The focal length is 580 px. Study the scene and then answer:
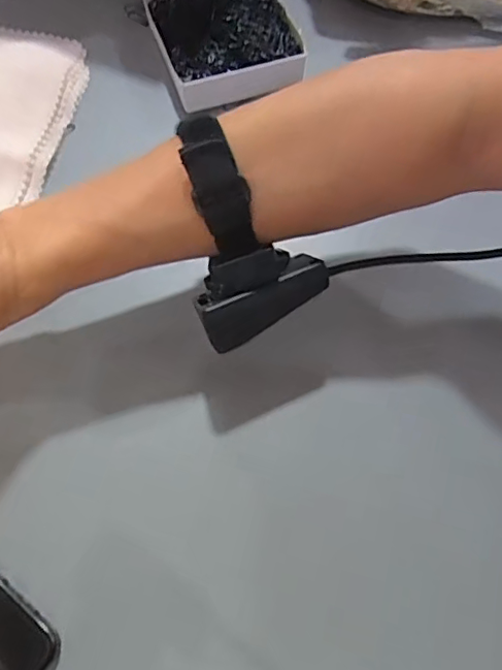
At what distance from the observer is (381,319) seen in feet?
1.18

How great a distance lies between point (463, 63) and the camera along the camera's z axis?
24.9 cm

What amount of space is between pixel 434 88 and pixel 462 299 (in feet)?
0.51

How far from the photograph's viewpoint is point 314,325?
14.06 inches

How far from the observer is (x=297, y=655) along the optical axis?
0.30 metres

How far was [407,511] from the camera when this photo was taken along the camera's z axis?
319mm

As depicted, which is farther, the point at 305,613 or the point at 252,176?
the point at 305,613

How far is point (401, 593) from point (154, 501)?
13.9cm

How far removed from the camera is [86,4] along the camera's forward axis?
0.47 m

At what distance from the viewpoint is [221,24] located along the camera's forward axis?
0.42 m

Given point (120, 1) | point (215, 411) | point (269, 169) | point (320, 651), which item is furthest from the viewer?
point (120, 1)

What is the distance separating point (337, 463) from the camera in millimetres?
330

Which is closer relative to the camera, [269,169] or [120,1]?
[269,169]

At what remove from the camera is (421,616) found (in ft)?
1.00

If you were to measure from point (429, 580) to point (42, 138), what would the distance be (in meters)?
0.37

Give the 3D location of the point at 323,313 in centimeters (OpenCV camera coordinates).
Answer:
(4.7, -1.6, 35.9)

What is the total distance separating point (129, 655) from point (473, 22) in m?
0.50

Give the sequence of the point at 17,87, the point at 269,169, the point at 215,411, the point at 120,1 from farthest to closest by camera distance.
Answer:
the point at 120,1
the point at 17,87
the point at 215,411
the point at 269,169

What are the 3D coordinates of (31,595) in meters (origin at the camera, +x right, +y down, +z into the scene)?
(-0.109, 0.129, 0.312)

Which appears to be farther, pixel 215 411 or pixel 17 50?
pixel 17 50

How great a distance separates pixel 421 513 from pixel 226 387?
12.9 centimetres

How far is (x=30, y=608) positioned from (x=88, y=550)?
0.118 ft

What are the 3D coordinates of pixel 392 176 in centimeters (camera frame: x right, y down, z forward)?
(6.9, -7.8, 26.8)
